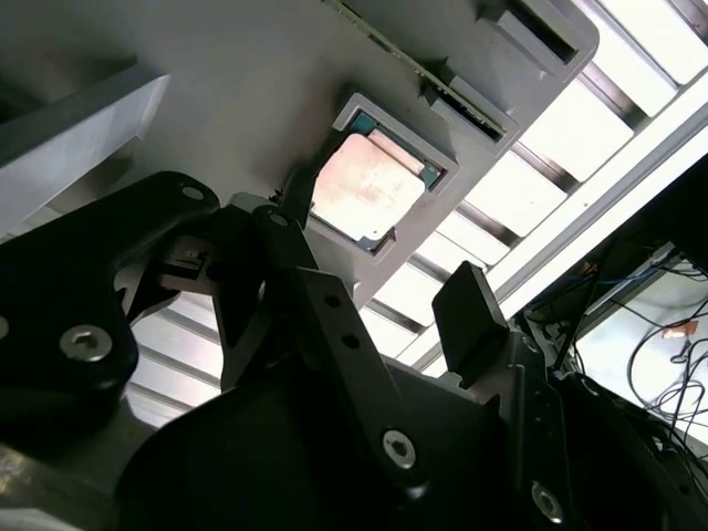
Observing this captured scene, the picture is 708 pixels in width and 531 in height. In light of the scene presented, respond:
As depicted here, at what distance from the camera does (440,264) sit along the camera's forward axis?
0.248m

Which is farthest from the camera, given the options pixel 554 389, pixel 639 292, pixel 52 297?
pixel 639 292

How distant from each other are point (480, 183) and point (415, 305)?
8.5 centimetres

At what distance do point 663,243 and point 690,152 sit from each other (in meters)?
0.904

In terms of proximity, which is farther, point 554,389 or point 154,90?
point 154,90

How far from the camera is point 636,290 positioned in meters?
1.137

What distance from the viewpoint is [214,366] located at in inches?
11.67

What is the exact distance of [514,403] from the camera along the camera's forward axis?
0.283 feet

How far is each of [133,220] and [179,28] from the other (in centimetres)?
12.5

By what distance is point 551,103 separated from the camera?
0.638 feet

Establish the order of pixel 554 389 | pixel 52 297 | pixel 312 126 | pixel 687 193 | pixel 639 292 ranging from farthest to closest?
pixel 639 292 → pixel 687 193 → pixel 312 126 → pixel 554 389 → pixel 52 297

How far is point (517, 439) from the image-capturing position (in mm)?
76

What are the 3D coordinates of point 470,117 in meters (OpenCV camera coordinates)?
(0.047, -0.058, 0.174)

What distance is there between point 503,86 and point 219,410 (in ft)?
0.576

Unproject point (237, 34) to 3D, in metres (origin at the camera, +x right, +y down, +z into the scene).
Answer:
(-0.046, -0.092, 0.176)

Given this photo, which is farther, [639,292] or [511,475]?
[639,292]

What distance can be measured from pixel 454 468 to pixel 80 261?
71 mm

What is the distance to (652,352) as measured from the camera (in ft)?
4.173

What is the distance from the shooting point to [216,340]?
0.932 feet

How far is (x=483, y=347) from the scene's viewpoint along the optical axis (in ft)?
0.412

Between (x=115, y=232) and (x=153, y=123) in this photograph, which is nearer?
(x=115, y=232)

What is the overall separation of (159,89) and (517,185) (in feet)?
0.562

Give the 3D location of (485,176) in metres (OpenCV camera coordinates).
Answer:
(0.065, -0.043, 0.215)
